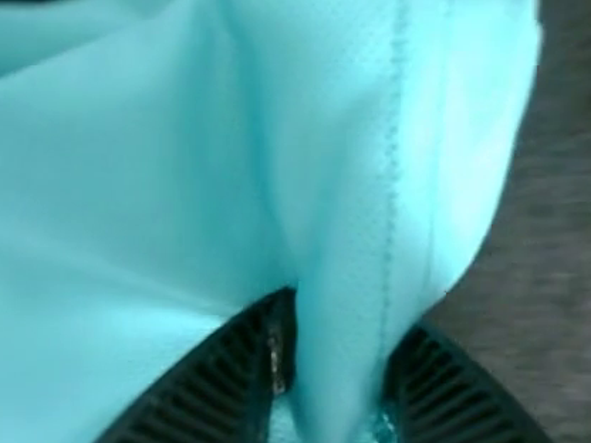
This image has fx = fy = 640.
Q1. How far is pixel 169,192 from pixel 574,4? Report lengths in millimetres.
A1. 88

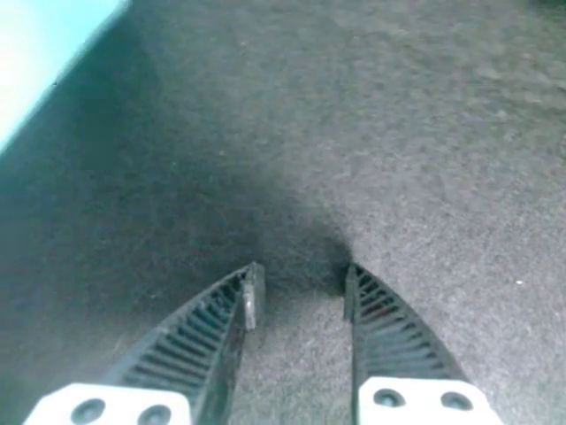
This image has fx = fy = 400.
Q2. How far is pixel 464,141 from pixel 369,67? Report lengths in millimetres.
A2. 38

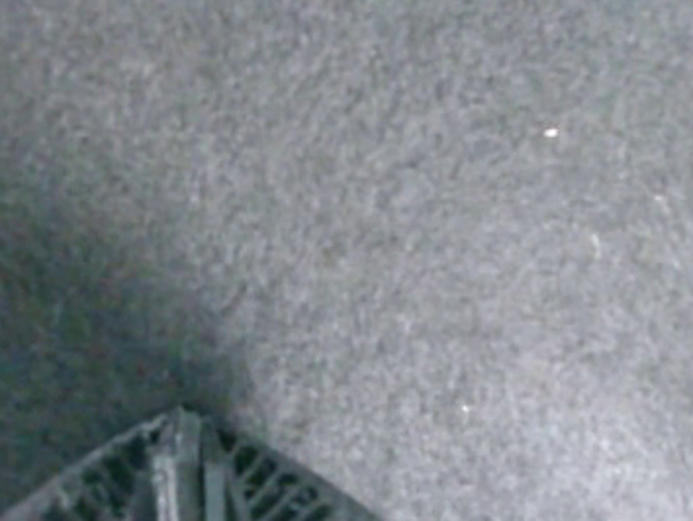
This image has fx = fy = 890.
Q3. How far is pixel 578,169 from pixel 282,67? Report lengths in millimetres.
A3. 49

